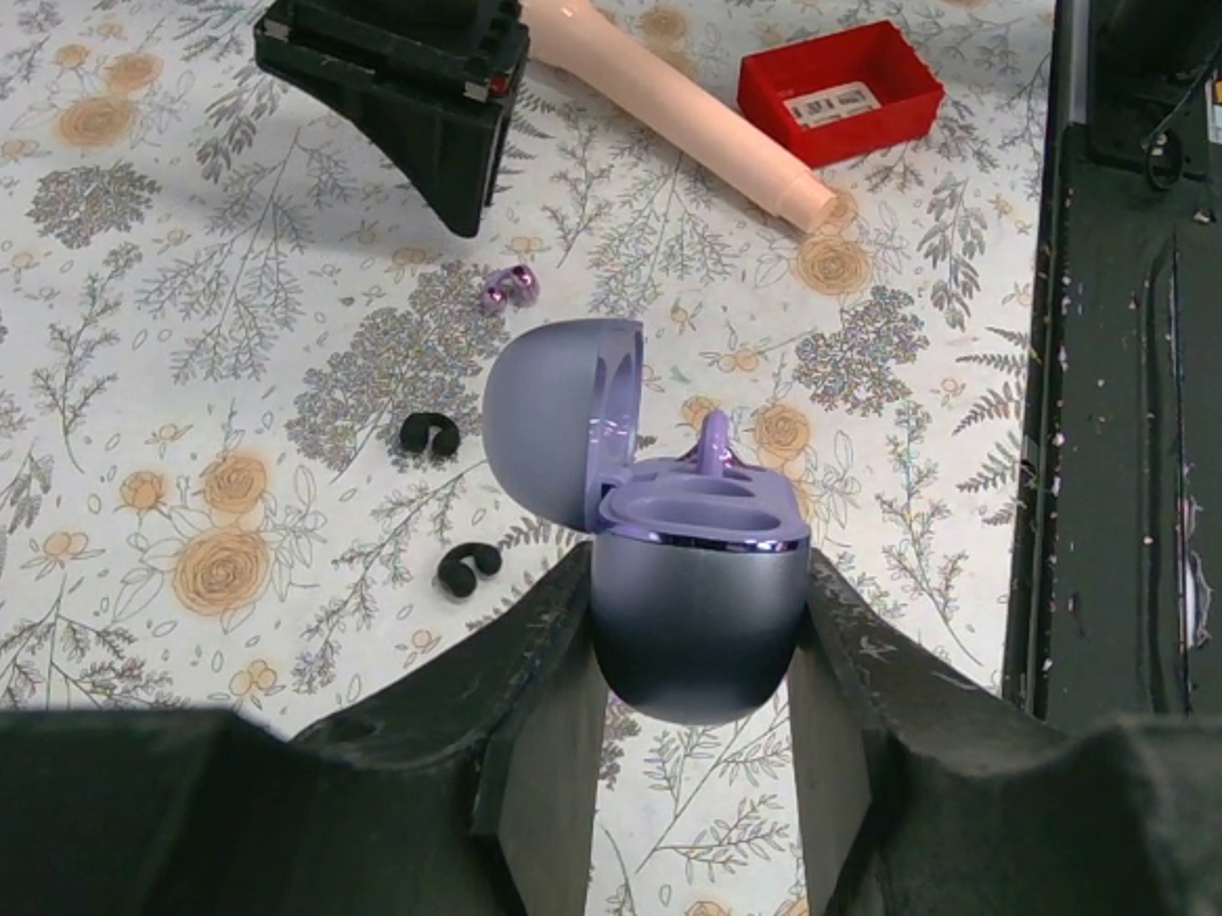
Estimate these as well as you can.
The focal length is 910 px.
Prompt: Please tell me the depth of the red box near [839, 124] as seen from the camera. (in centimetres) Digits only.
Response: 48.8

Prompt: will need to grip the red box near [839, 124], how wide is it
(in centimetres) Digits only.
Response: 10.8

